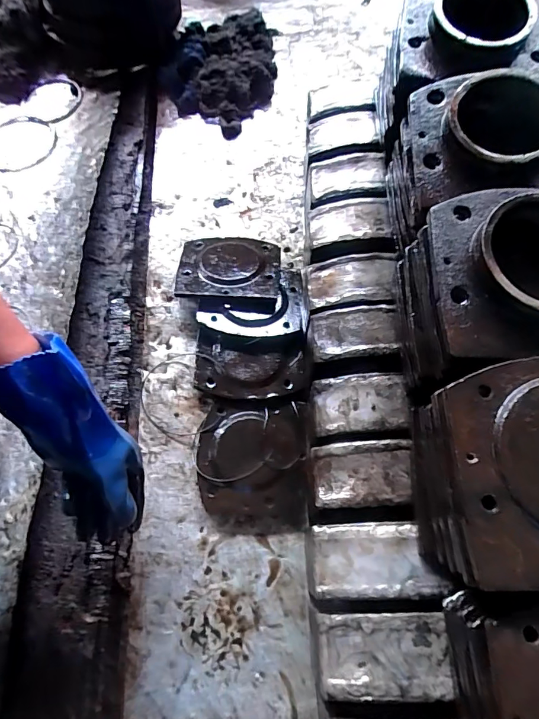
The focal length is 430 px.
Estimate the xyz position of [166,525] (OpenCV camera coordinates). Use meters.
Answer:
(-0.129, 0.208, 0.542)

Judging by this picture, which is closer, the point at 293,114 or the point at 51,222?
the point at 51,222

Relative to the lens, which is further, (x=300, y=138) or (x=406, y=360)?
(x=300, y=138)

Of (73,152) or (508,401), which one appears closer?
(508,401)

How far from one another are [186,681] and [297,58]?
1.258 m

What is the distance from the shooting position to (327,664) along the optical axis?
0.360 m

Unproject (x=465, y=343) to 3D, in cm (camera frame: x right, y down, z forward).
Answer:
(14.6, -1.2, 32.2)

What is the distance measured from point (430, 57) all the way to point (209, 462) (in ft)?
1.794

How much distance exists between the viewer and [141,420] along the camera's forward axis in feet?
1.939

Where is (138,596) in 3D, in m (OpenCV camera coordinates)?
(-0.155, 0.280, 0.510)

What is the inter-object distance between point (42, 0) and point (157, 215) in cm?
71.2

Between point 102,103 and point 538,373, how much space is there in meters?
0.998

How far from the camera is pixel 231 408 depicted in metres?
0.597

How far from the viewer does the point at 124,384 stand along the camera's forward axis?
619mm

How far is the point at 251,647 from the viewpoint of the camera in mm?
503

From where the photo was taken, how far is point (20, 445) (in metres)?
0.564

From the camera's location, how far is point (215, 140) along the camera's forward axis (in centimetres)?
87.5

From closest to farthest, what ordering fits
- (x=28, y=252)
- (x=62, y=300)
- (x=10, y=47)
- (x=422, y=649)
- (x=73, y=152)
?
(x=422, y=649) < (x=62, y=300) < (x=28, y=252) < (x=73, y=152) < (x=10, y=47)

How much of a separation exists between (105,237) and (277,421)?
1.438 feet

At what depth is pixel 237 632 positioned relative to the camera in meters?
0.508

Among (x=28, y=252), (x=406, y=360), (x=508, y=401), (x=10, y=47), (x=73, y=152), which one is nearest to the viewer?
(x=508, y=401)

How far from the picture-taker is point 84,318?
66.3 centimetres

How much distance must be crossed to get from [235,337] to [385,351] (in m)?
0.246
